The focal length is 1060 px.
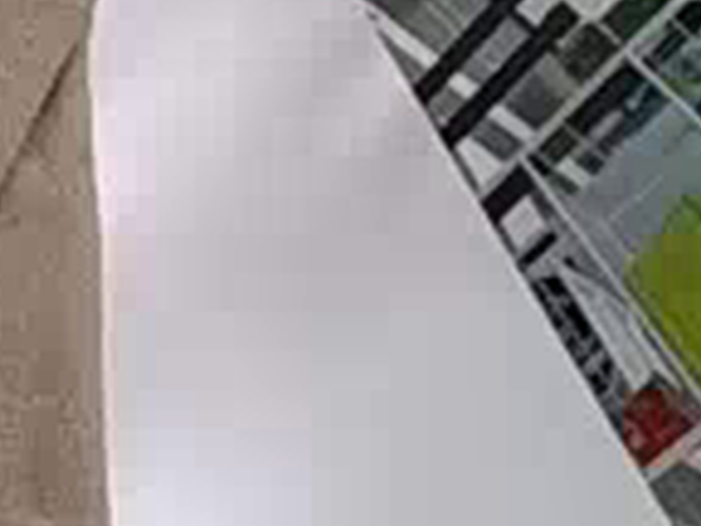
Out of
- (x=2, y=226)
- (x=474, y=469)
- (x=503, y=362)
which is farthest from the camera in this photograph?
(x=503, y=362)

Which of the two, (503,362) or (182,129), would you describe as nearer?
(182,129)

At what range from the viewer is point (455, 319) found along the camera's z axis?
20.60 inches

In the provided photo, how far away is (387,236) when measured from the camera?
21.35 inches

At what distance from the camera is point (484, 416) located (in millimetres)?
458

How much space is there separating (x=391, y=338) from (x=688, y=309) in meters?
1.341

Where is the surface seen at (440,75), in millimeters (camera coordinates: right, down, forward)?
(201, -430, 2408)

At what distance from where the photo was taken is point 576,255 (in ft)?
7.800

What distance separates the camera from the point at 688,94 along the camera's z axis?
6.260 ft

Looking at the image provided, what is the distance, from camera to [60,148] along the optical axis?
30.6 cm

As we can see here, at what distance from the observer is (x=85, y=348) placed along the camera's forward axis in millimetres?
253

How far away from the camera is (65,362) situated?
246 millimetres

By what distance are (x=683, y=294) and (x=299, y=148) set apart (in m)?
1.279

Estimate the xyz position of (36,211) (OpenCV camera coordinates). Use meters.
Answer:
(-0.085, -0.014, 0.278)

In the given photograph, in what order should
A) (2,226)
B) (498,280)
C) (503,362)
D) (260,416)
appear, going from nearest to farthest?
(2,226) → (260,416) → (503,362) → (498,280)

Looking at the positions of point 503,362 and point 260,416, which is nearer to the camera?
point 260,416

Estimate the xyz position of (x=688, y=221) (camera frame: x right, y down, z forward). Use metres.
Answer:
(0.535, -0.069, 1.729)

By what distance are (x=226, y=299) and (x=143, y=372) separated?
72mm

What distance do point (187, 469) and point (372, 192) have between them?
321mm

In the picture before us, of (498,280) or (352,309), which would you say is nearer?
(352,309)

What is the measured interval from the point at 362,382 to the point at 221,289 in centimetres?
6.5

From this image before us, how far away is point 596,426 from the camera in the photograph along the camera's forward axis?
0.560 metres

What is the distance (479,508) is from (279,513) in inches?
4.65
